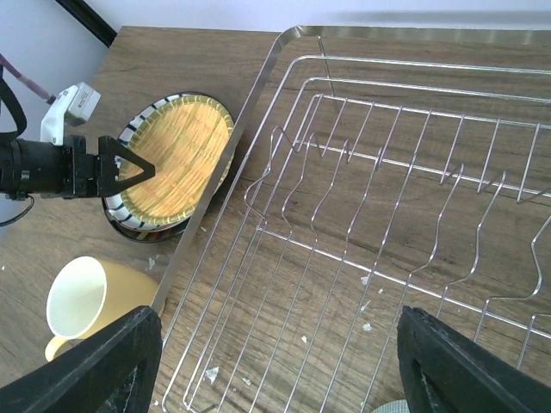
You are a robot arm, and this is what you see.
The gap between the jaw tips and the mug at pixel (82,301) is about 0.35 metres.
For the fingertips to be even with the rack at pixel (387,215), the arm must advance 0.24 metres.
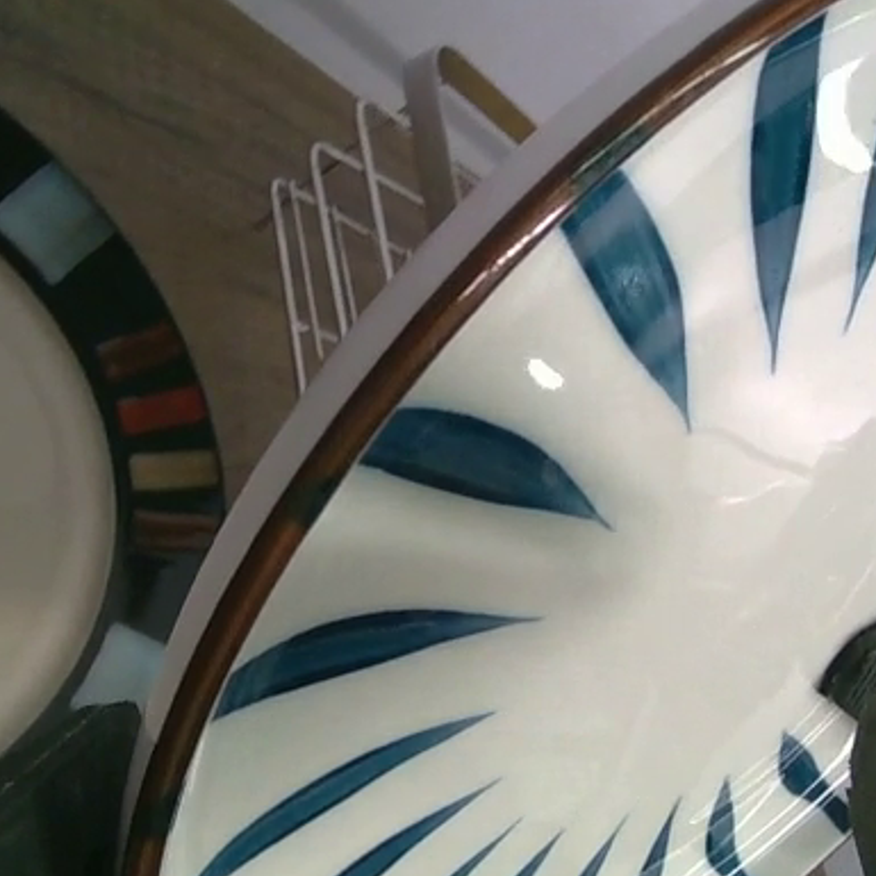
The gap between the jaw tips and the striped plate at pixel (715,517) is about 0.05 metres.
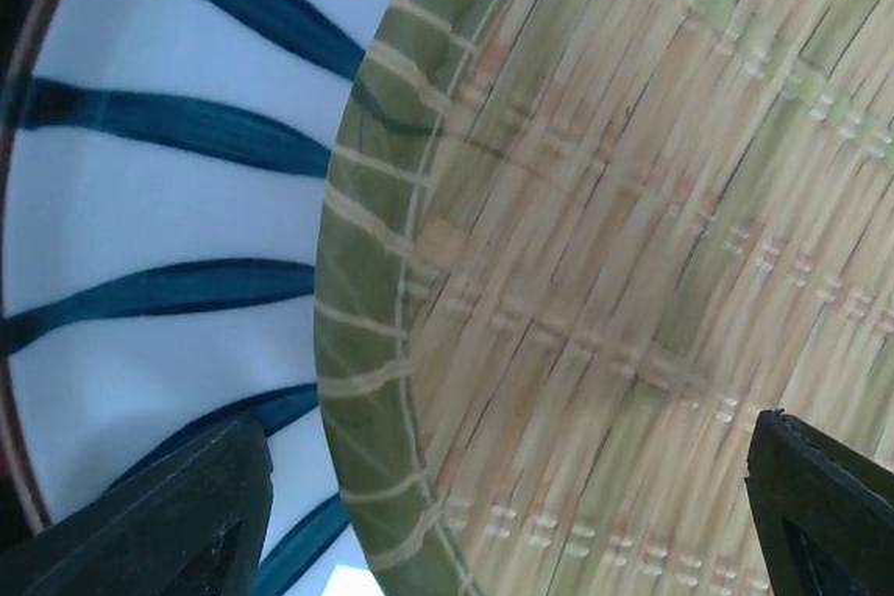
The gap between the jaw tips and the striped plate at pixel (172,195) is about 0.06 metres.
